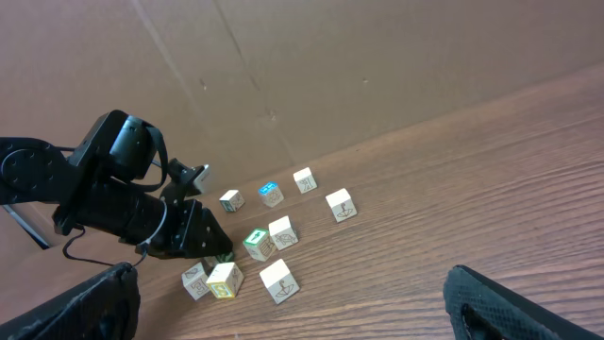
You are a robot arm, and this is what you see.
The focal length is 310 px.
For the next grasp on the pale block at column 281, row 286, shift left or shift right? left
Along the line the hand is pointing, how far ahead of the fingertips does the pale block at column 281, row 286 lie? 7.0 inches
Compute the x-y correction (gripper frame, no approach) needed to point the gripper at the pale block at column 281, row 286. left: 0.8 inches, then down: 7.2 inches
